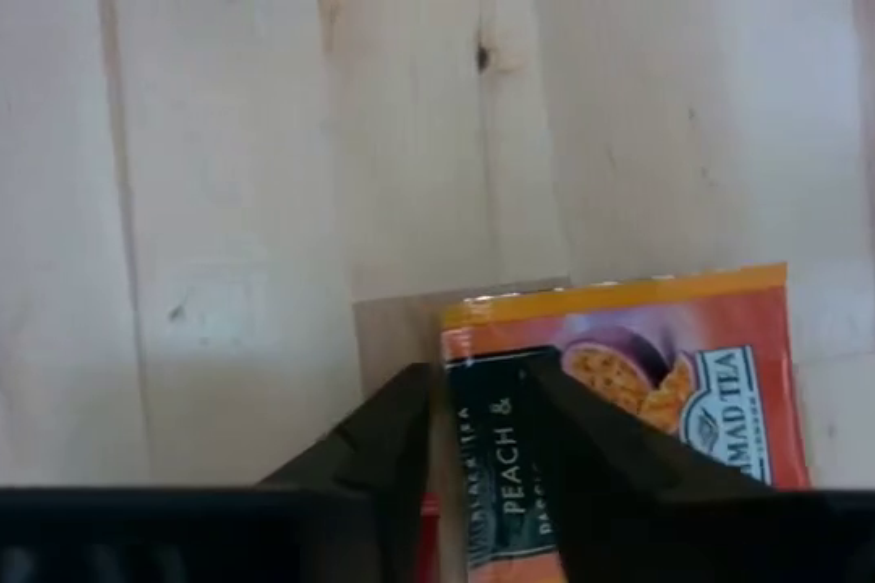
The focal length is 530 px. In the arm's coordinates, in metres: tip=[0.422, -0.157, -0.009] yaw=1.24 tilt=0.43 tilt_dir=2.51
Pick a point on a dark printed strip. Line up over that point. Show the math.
Dark printed strip: pixel (482, 438)
Spot straight below the gripper: (481, 388)
Gap right in the picture ≈ -0.004 m
Gap up in the picture ≈ -0.007 m
Picture right, in the arm's axes = (cos(yaw), sin(yaw)) = (cos(1.24), sin(1.24)) = (0.325, 0.946)
Picture up, in the arm's axes = (-sin(yaw), cos(yaw)) = (-0.946, 0.325)
Move = gap right × picture right + gap up × picture up = -0.004 × (0.325, 0.946) + (-0.007) × (-0.946, 0.325) = (0.005, -0.006) m
Goal = tip + move = (0.422, -0.157) + (0.005, -0.006) = (0.427, -0.163) m
Length of the move = √(0.005² + (-0.006)²) = 0.008 m
Lined up to begin with (within 0.02 m)? 0.008 < 0.02, so yes
